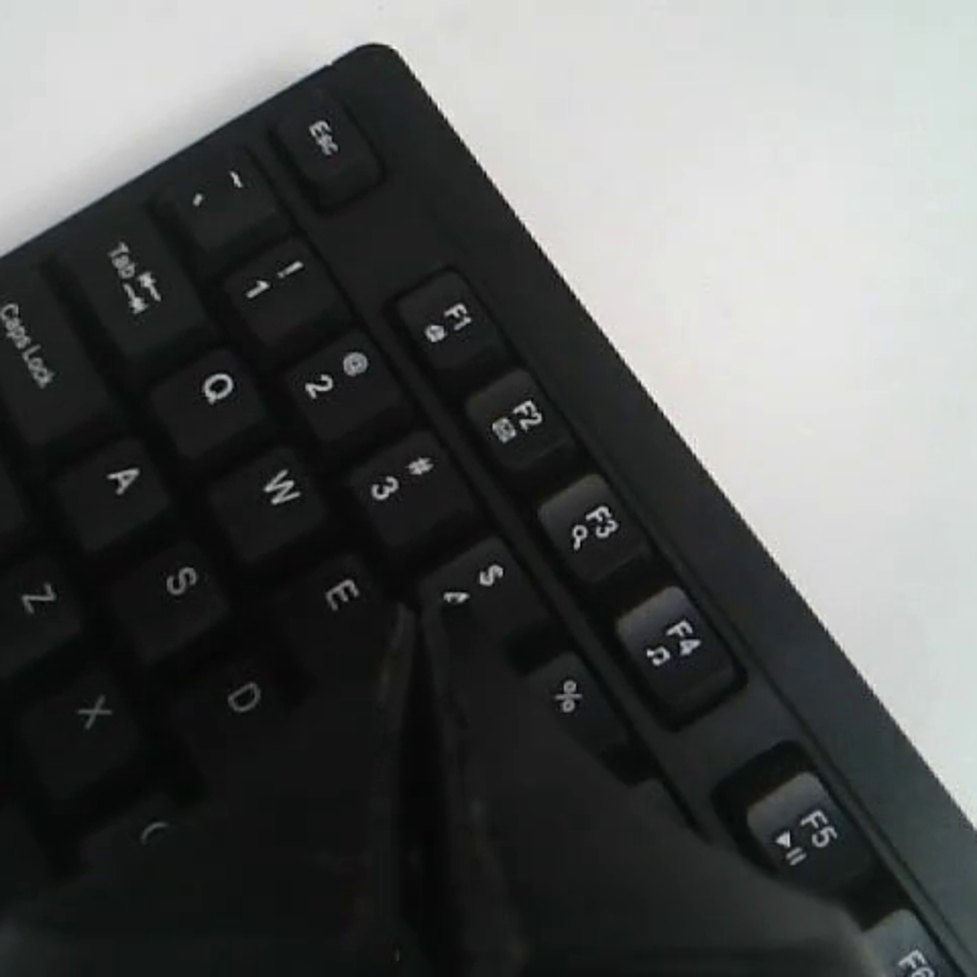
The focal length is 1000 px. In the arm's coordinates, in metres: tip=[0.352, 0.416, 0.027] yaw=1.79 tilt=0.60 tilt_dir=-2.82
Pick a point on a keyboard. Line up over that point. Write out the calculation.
Keyboard: at (86, 513)
Where the gripper would land: (421, 725)
Error right in the picture ≈ -0.051 m
Error up in the picture ≈ 0.030 m
Picture right, in the arm's axes = (cos(yaw), sin(yaw)) = (cos(1.79), sin(1.79)) = (-0.217, 0.976)
Picture up, in the arm's axes = (-sin(yaw), cos(yaw)) = (-0.976, -0.217)
Move = error right × picture right + error up × picture up = -0.051 × (-0.217, 0.976) + 0.030 × (-0.976, -0.217) = (-0.018, -0.056) m
New position = tip + move = (0.352, 0.416) + (-0.018, -0.056) = (0.334, 0.360) m
Distance to move = √((-0.018)² + (-0.056)²) = 0.059 m
Lined up already (within 0.02 m)? 0.059 ≥ 0.02, so no
